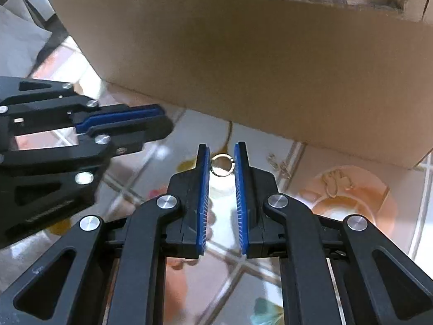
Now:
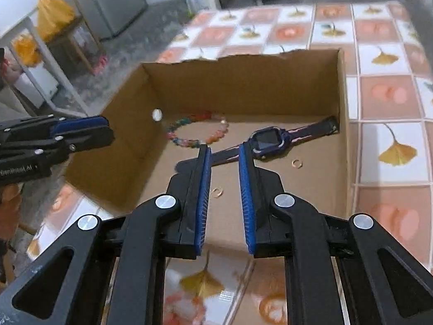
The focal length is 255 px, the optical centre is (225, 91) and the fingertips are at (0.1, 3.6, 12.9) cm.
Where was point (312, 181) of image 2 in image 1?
[377, 68]
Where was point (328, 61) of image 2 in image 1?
out of view
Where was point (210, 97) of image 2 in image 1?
out of view
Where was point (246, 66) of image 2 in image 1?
out of view
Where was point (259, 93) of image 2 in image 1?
out of view
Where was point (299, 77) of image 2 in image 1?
out of view
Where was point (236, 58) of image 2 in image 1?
out of view
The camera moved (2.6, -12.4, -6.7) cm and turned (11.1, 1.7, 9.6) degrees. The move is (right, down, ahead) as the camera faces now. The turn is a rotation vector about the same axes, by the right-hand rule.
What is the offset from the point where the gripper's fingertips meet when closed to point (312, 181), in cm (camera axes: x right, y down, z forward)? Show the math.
Same point in image 1: (377, 68)
Lens distortion: too large to triangulate
Depth ≈ 28.1 cm
Right of the camera ≈ 10.5 cm
Down from the camera ≈ 10.9 cm
Offset = (right, down, depth) − fingertips = (10.5, 10.9, 28.1) − (0.1, 3.6, 12.9) = (10.4, 7.3, 15.2) cm
Between the fingers? no
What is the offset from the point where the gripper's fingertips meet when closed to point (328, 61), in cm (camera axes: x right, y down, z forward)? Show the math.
Same point in image 1: out of view, so can't triangulate
Depth ≈ 28.1 cm
Right of the camera ≈ 12.1 cm
Down from the camera ≈ -3.5 cm
Offset = (right, down, depth) − fingertips = (12.1, -3.5, 28.1) − (0.1, 3.6, 12.9) = (12.0, -7.1, 15.2) cm
Between the fingers? no
